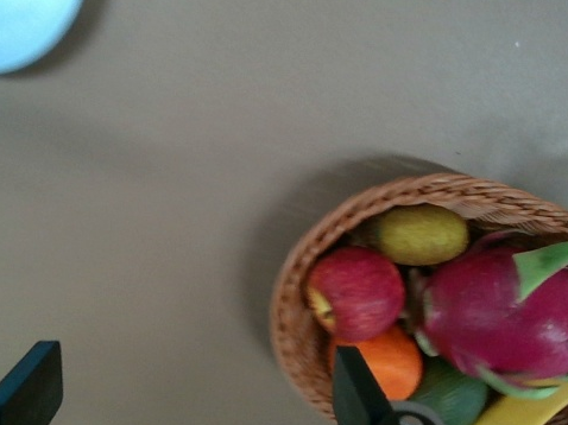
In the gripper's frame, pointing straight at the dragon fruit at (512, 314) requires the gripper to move down.
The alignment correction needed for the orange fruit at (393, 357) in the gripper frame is 6 inches to the right and 3 inches down.
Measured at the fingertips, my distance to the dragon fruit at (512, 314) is 10 inches.
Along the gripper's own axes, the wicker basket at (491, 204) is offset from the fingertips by 8 inches to the right, 2 inches up and 7 inches forward.
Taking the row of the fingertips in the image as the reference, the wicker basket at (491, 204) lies above it.
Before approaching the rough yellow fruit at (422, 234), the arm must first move 6 inches to the right and 1 inch up.
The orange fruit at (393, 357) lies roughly 10 inches from the fingertips.
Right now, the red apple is 8 inches from the gripper tips.
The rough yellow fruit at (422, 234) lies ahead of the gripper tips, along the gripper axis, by 7 inches.
